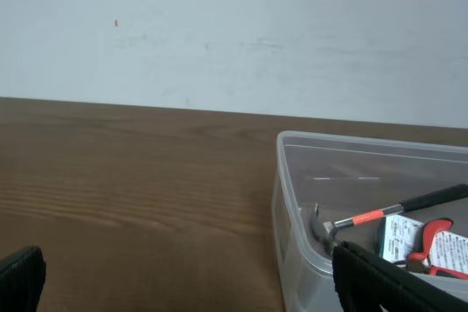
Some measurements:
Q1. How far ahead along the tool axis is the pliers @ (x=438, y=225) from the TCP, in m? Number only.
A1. 0.158

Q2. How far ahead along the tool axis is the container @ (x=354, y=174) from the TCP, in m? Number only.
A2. 0.227

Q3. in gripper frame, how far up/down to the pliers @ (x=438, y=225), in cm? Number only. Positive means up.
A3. -11.8

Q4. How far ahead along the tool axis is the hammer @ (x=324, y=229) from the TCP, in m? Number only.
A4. 0.180

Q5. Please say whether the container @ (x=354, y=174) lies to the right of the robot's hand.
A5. Yep.

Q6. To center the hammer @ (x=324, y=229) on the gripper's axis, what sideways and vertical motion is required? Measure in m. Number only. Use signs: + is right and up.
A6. (0.144, -0.143)

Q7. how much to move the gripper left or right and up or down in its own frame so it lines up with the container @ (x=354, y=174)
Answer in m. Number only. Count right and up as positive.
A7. (0.189, -0.097)

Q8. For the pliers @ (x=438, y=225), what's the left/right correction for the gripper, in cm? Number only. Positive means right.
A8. 24.9

